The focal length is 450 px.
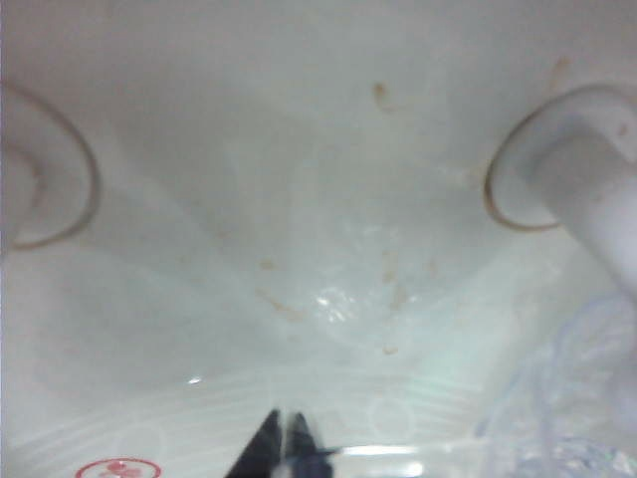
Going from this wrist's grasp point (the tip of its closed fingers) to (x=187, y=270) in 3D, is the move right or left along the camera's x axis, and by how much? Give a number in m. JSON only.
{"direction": "left", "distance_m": 0.018}

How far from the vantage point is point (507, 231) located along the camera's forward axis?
9.9 cm

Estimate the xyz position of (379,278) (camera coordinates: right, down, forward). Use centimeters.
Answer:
(1.2, 0.9, 10.2)

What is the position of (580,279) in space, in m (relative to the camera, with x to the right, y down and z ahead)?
(0.065, 0.010, 0.116)

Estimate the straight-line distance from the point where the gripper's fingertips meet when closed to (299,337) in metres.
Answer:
0.022

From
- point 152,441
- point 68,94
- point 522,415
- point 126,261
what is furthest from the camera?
point 522,415

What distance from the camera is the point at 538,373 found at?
0.147m

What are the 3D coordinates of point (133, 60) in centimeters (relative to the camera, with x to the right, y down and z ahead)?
(-2.7, -2.5, 6.2)

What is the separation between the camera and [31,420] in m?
0.114

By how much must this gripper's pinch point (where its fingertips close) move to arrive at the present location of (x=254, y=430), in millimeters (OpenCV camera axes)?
(-13, 21, 45)

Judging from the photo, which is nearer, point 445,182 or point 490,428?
point 445,182

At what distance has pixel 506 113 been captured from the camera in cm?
7.9

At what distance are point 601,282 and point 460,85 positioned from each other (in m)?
0.076

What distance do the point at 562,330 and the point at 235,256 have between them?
9.8 cm

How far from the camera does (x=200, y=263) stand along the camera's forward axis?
0.293 ft

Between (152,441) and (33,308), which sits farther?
(152,441)

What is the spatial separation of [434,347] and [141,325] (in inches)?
2.99

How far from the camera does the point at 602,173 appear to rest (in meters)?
0.081

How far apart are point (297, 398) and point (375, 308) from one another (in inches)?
1.68

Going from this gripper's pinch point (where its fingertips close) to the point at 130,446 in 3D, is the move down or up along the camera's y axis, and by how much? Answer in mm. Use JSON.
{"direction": "down", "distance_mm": 22}

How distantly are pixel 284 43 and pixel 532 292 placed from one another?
0.089 meters

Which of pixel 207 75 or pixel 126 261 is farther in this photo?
pixel 126 261

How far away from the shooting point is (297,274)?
9.7cm

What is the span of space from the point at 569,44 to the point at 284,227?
5.7cm

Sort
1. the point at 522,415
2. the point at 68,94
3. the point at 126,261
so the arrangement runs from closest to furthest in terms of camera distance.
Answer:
the point at 68,94, the point at 126,261, the point at 522,415

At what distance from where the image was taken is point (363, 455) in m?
0.166

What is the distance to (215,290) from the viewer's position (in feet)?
0.312
